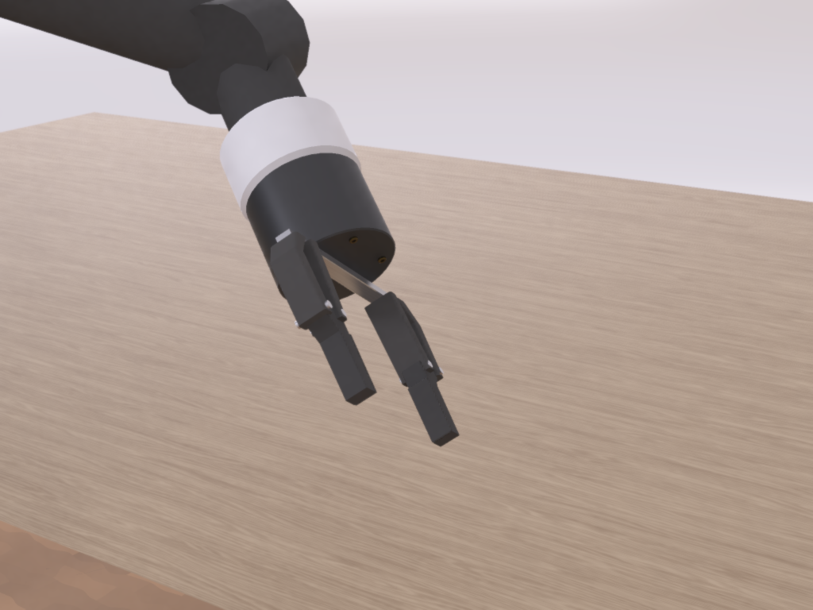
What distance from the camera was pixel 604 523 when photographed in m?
2.771

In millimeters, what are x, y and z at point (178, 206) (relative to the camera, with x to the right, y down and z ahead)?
(-856, -371, 5331)

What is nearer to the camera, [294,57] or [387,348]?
[387,348]

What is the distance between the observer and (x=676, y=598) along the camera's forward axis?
2.493 m

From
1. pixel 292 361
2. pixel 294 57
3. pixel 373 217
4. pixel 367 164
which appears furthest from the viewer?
pixel 367 164

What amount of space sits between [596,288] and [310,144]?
3465mm

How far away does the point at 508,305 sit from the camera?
160.45 inches

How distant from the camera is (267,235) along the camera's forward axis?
779 millimetres

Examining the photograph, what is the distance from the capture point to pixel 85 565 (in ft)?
4.052

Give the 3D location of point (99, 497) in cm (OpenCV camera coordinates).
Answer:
(-63.9, 40.1, 295.9)

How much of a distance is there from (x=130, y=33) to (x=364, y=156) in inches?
207.34

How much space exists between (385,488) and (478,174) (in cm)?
287.7

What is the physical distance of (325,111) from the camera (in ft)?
2.661

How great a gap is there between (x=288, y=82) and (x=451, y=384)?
2.702 meters

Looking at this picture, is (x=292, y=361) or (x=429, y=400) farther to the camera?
(x=292, y=361)

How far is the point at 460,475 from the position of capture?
3.003 m

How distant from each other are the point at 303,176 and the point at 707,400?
8.856ft

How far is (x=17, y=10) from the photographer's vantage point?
2.623 ft

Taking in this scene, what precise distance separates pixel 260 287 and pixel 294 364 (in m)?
0.696

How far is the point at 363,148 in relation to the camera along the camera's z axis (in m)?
6.220

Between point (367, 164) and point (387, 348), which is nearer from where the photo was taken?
point (387, 348)

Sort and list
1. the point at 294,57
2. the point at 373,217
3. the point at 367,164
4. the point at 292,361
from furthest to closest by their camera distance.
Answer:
1. the point at 367,164
2. the point at 292,361
3. the point at 294,57
4. the point at 373,217

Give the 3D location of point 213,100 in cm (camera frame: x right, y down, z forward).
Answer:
(-11.5, -12.1, 84.2)
